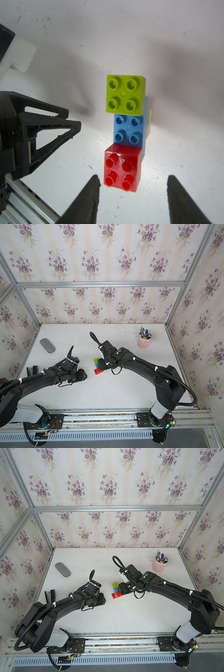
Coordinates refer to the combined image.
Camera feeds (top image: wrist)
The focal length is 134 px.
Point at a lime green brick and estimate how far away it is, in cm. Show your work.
Location: (126, 94)
Edges: (106, 94), (145, 96)
Span in the image = sqrt((145 - 106)**2 + (96 - 94)**2) = 39 px
True span ~ 3.2 cm
Distance from the camera = focal length * true span / span in the image = 134 * 3.2 / 39 = 11.0 cm
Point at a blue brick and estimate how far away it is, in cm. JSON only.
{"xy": [129, 130], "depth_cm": 12.4}
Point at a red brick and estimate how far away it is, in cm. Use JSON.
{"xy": [122, 166], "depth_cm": 11.0}
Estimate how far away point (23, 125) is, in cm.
13.7
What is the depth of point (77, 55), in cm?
23.0
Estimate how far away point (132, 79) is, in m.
0.104
